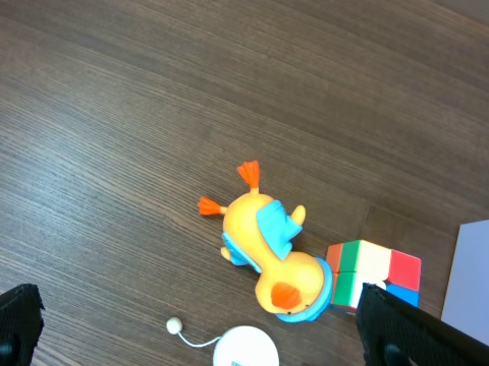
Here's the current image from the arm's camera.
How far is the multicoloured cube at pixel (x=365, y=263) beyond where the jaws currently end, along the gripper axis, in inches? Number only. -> 4.6
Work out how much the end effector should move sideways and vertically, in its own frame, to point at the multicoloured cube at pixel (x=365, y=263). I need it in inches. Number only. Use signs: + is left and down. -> [-4.7, 3.3]
